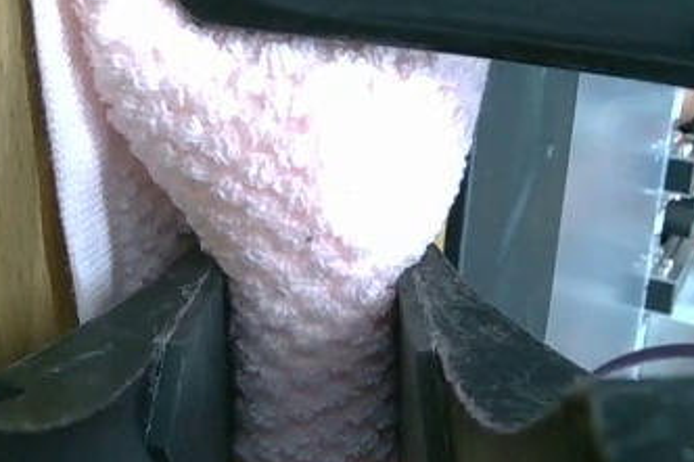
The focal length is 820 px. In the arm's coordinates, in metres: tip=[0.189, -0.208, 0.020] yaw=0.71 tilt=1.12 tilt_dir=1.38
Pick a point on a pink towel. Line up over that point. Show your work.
Pink towel: at (281, 155)
Spot straight below the gripper: (239, 215)
Error right in the image ≈ -0.031 m, ignoring height (the point only appears right of the landing spot because of the viewpoint)
Error up in the image ≈ 0.027 m
Image right, in the arm's axes = (cos(yaw), sin(yaw)) = (cos(0.71), sin(0.71)) = (0.758, 0.652)
Image up, in the arm's axes = (-sin(yaw), cos(yaw)) = (-0.652, 0.758)
Move = error right · image right + error up · image up = -0.031 · (0.758, 0.652) + 0.027 · (-0.652, 0.758) = (-0.041, 0.000) m
Target = tip + move = (0.189, -0.208) + (-0.041, 0.000) = (0.148, -0.208) m
Length of the move = √((-0.041)² + 0.000²) = 0.041 m
Lined up before moving (within 0.02 m)? 0.041 ≥ 0.02, so no
